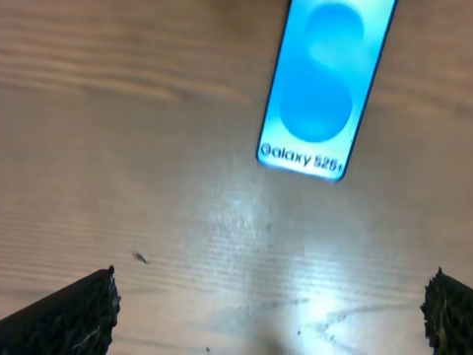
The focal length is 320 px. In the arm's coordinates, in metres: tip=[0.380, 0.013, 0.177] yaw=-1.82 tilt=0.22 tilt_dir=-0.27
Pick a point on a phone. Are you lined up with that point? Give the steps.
Phone: at (324, 84)
Spot straight below the gripper: (273, 168)
Gap right in the picture: about 0.038 m
Gap up in the picture: about 0.067 m
Picture right, in the arm's axes = (cos(yaw), sin(yaw)) = (cos(-1.82), sin(-1.82)) = (-0.247, -0.969)
Picture up, in the arm's axes = (-sin(yaw), cos(yaw)) = (0.969, -0.247)
Move = gap right * picture right + gap up * picture up = 0.038 * (-0.247, -0.969) + 0.067 * (0.969, -0.247) = (0.056, -0.053) m
New position = tip + move = (0.380, 0.013) + (0.056, -0.053) = (0.436, -0.040) m
Distance to move = sqrt(0.056^2 + (-0.053)^2) = 0.077 m
Lined up (within 0.02 m)? 0.077 >= 0.02, so no
